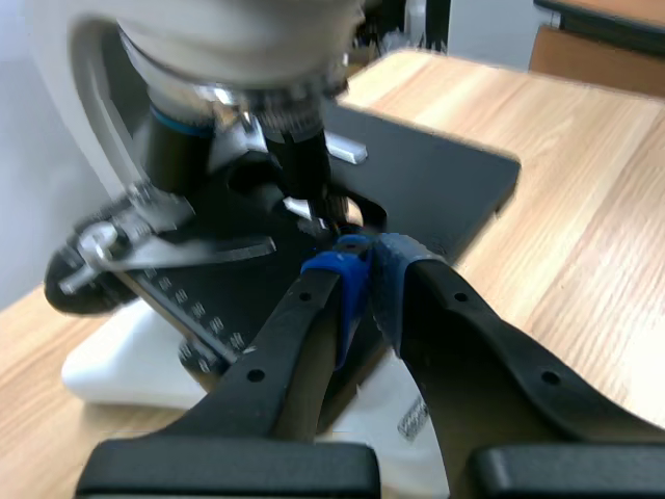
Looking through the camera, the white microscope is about 20 centimeters away.
